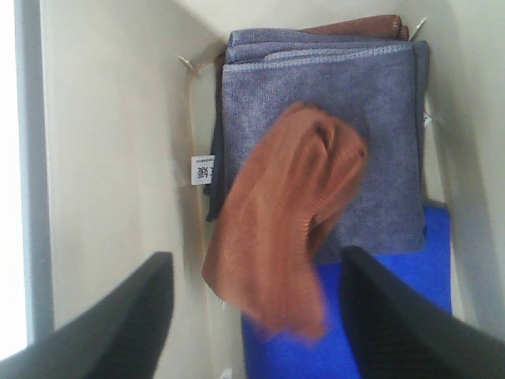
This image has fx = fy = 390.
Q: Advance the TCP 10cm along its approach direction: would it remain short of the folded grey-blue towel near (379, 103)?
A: yes
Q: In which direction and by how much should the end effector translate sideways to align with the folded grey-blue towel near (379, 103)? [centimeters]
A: right: 10.1
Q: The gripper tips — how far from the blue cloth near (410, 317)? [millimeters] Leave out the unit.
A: 51
